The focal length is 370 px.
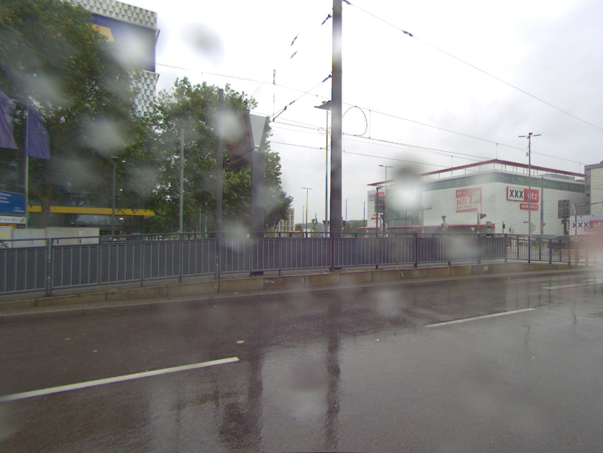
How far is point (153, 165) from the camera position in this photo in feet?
112

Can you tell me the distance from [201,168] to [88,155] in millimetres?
8972

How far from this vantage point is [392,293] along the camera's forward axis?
9.94 meters

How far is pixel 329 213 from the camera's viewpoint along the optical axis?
9.71 meters

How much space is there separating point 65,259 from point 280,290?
12.9 ft

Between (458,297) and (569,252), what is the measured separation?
23.0 feet

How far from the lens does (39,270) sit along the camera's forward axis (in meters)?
6.60

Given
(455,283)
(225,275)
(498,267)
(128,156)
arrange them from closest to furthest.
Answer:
(225,275) → (455,283) → (498,267) → (128,156)

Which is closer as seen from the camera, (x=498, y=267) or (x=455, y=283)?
(x=455, y=283)

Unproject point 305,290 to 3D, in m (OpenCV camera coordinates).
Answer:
(0.10, 1.35, 8.15)

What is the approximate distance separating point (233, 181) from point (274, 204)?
72.0 ft

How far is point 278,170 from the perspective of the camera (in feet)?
133

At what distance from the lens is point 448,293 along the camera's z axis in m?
11.0

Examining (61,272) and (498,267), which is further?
(498,267)

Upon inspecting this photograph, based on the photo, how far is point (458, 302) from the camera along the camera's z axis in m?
11.4

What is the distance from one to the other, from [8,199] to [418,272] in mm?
29154

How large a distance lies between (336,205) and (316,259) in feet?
5.23

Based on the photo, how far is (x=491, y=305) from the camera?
12046 mm

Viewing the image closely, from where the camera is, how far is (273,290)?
7.95m

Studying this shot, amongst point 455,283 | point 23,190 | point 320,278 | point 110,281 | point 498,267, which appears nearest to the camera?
point 110,281

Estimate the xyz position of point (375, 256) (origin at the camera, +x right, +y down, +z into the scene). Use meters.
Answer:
(2.01, 0.78, 9.84)

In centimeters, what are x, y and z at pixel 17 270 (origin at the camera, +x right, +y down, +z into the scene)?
(-467, 69, 645)

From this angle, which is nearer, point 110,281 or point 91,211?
point 110,281
